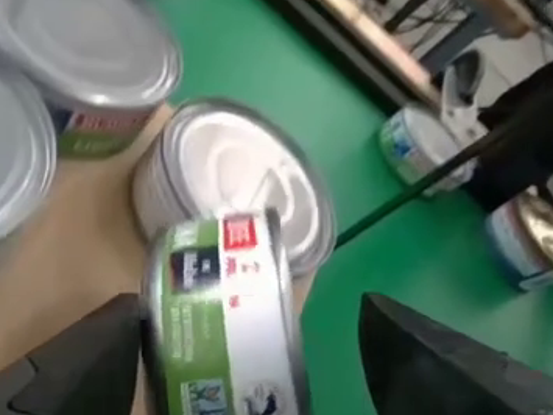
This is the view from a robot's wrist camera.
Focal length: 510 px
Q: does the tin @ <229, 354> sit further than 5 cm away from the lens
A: Yes
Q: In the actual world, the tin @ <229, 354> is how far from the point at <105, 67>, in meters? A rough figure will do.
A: 0.14 m
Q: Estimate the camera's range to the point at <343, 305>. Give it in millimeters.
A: 319 mm
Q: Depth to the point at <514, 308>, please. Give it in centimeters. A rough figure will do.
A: 46 cm
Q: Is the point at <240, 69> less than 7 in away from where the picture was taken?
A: No
